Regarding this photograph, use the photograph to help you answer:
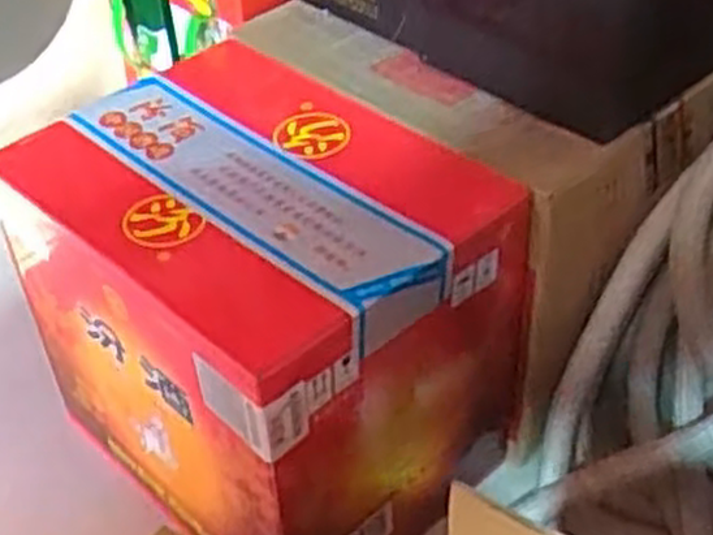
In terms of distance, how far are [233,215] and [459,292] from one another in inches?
6.28

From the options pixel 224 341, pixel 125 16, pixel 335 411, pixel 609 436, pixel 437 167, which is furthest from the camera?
pixel 125 16

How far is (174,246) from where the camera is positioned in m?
0.65

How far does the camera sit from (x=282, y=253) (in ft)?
2.10

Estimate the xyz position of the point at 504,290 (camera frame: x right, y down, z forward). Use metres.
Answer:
(0.103, 0.017, 0.706)

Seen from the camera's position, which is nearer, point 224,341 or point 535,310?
point 224,341

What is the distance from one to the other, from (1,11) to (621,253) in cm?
112.5

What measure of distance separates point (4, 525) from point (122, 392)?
148mm

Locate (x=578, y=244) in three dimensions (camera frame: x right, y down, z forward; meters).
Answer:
(0.156, -0.016, 0.716)

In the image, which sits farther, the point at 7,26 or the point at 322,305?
the point at 7,26

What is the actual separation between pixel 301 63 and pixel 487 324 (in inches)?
10.89

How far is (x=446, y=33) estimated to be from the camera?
78.7 centimetres

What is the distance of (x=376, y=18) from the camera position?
2.739 feet

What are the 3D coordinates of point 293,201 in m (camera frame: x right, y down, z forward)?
(-0.042, -0.044, 0.675)

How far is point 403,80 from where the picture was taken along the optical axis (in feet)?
2.63

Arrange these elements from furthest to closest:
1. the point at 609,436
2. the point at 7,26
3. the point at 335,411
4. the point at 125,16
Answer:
the point at 7,26 → the point at 125,16 → the point at 609,436 → the point at 335,411

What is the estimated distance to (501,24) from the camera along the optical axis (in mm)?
741

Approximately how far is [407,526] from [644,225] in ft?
0.95

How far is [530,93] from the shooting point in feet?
2.53

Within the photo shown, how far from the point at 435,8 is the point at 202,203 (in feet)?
0.81

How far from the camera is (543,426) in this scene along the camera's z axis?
2.541 feet

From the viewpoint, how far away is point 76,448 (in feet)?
2.83

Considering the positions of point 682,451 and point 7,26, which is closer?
point 682,451
